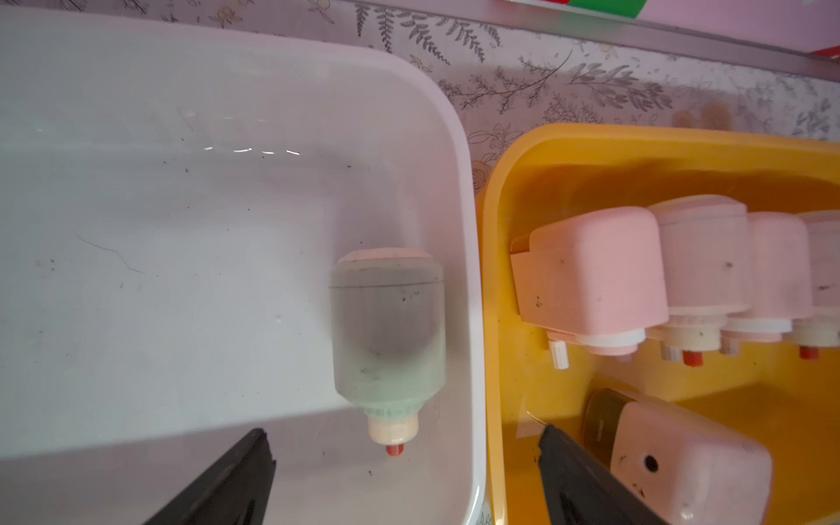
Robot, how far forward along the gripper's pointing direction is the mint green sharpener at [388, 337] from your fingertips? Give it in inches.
~1.3 inches

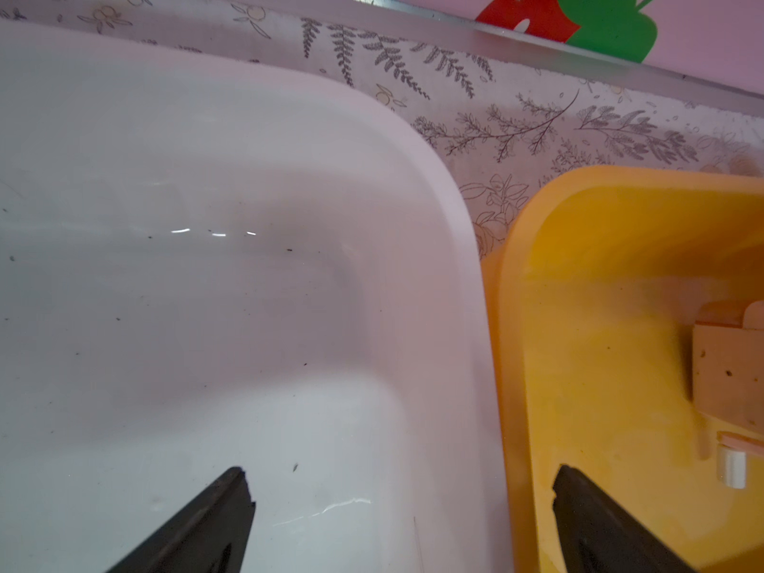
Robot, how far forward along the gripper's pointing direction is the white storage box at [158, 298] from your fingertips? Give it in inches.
~2.1 inches

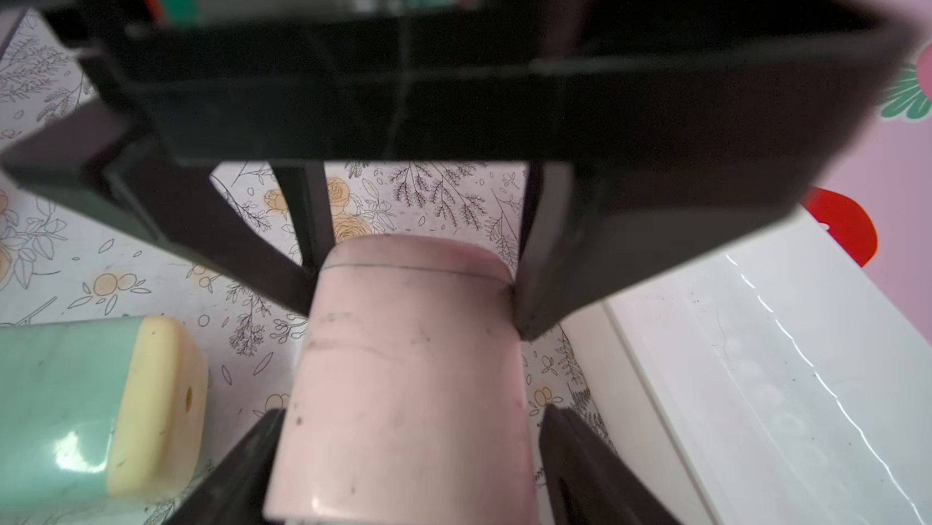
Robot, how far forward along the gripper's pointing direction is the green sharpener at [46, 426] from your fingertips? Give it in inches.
~0.4 inches

